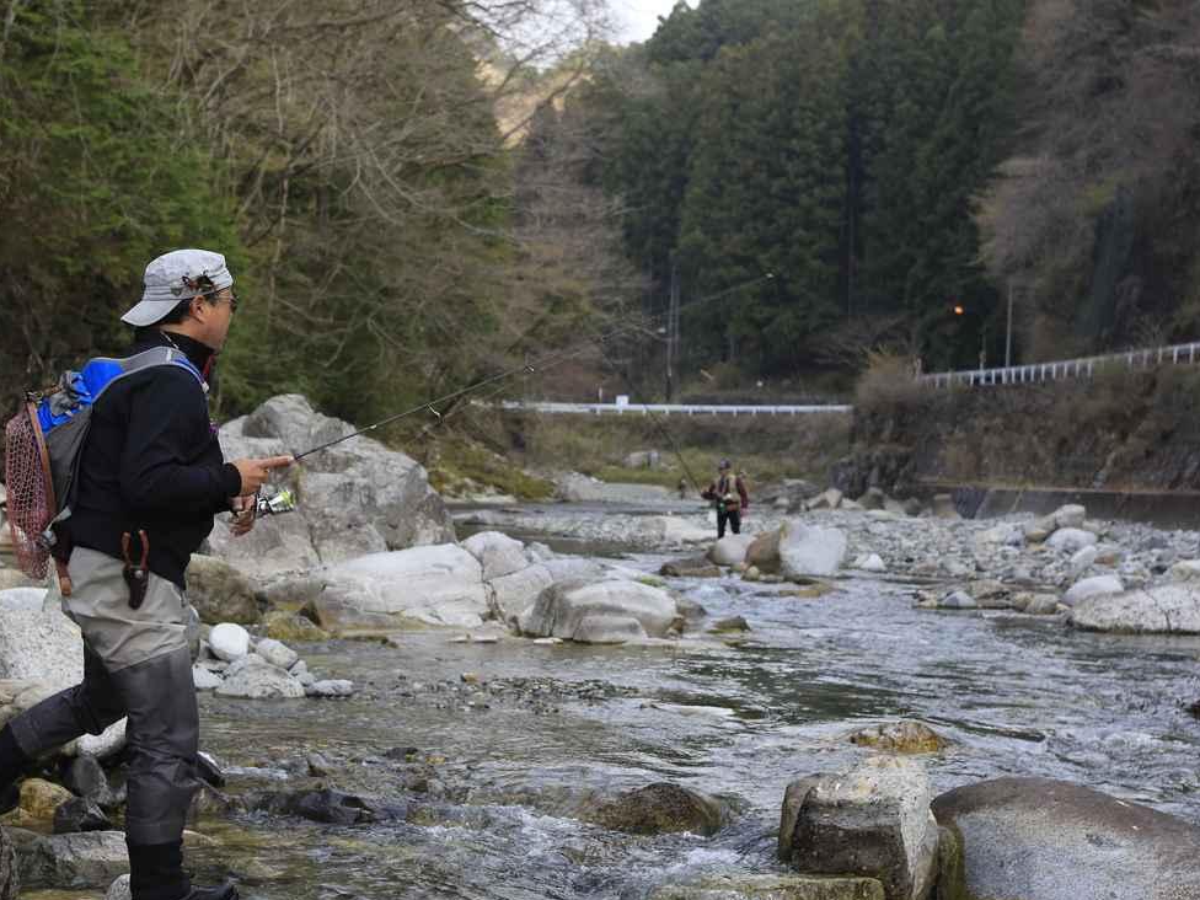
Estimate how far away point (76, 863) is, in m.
4.93
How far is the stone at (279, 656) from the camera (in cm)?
986.7
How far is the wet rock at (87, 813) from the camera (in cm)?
542.6
